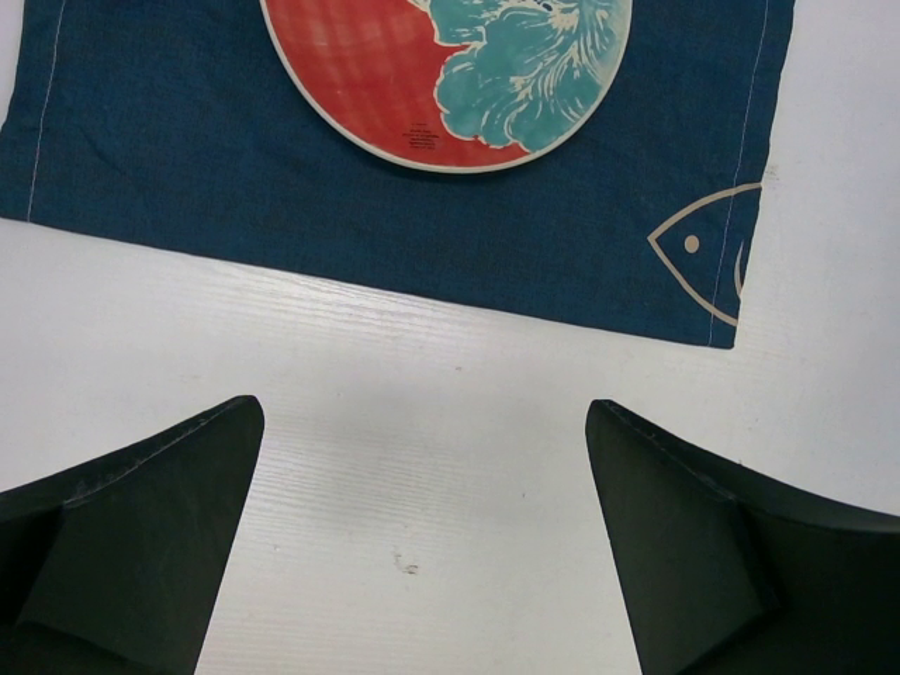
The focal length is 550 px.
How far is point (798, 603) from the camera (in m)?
0.062
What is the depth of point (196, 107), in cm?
31.3
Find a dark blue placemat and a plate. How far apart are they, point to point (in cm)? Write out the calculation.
Dark blue placemat: at (161, 130), depth ≈ 31.1 cm
Plate: at (442, 85), depth ≈ 32.3 cm
Difference across the image ≈ 16.4 cm
Depth difference = 32.3 - 31.1 = 1.2 cm
Total distance = √(difference across the image² + depth difference²) = √(16.4² + 1.2²) = 16.4 cm
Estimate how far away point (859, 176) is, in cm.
38.0
